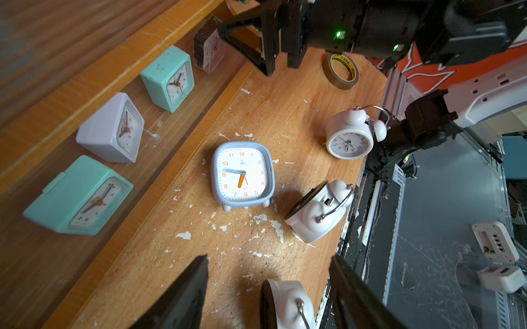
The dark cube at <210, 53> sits twelve inches from the camera.
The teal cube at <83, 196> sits six inches from the camera.
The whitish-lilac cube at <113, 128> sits seven inches from the camera.
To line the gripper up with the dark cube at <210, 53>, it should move four inches to the left and four inches up.
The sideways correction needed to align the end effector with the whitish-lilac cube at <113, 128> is six inches to the left.
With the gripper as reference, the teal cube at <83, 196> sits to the left.
